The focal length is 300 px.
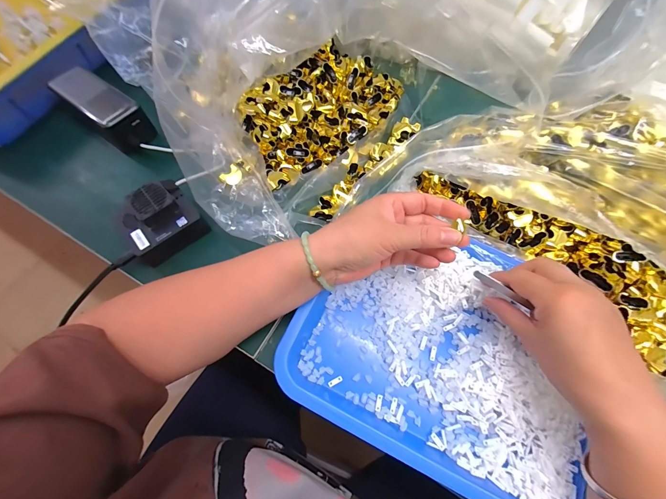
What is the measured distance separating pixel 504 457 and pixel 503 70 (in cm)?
48.7

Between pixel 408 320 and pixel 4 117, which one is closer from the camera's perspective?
pixel 408 320

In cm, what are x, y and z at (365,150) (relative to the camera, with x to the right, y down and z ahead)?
(4.4, -13.5, 40.2)

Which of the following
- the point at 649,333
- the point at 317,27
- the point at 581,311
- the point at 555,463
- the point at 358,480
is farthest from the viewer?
the point at 358,480

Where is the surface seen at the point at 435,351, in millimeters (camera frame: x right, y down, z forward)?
(104, 104, 299)

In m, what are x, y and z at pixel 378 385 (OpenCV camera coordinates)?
(0.044, 0.132, 0.287)

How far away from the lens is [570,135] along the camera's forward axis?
331 mm

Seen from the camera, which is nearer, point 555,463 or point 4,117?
point 555,463

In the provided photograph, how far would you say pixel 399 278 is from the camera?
0.320 metres

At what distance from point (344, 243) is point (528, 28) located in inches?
15.90

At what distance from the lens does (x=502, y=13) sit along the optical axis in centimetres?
38.9

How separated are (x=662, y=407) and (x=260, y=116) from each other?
0.447 meters

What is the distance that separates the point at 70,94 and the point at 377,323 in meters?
0.487

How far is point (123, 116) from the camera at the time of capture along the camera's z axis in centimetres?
37.0

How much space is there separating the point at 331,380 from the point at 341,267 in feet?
0.384

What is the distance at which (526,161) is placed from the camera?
328 mm

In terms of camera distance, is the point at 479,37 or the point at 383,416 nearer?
the point at 383,416

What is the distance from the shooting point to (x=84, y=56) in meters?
0.437

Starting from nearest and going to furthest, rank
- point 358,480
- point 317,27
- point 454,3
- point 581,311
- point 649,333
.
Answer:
point 581,311, point 649,333, point 317,27, point 454,3, point 358,480

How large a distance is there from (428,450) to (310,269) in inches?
7.67

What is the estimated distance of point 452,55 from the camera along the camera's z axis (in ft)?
1.472

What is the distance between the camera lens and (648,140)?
0.323 m

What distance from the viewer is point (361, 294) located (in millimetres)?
322
